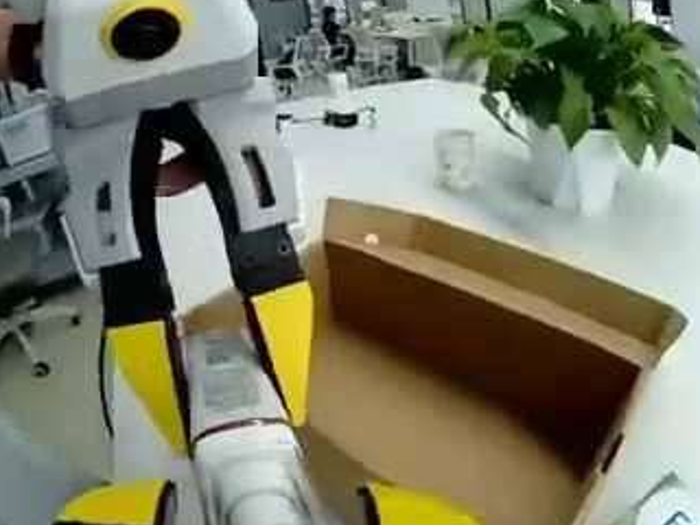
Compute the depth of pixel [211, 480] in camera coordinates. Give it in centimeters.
The depth is 10.0 cm.
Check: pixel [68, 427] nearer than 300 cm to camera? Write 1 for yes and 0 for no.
1
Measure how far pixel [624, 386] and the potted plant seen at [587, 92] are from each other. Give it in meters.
~0.407 m
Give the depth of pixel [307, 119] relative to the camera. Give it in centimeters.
126.2 cm from the camera.
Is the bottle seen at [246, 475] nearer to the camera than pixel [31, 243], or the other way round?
Pretty sure it's the bottle seen at [246, 475].
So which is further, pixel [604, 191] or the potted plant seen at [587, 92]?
Pixel [604, 191] sits farther back.
